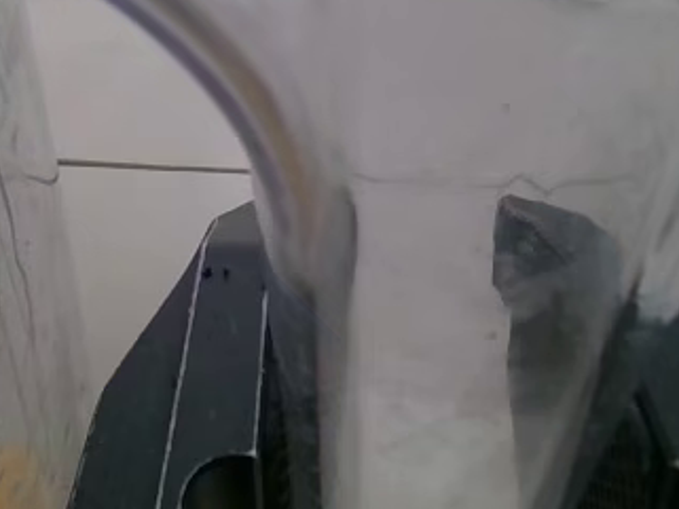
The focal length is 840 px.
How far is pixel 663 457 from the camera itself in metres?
0.065

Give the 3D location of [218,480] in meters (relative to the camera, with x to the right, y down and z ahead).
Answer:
(-0.009, 0.016, 0.061)

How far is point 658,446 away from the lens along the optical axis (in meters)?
0.066

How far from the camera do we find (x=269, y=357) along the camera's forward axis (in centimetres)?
6.7

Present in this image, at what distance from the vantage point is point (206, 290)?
7.2cm

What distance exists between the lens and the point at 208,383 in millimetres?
65

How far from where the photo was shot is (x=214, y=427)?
6.2 cm

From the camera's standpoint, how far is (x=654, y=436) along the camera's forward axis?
6.6cm

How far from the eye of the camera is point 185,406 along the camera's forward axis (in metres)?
0.063

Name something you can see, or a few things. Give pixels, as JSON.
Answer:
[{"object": "clear handle", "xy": [432, 300]}]
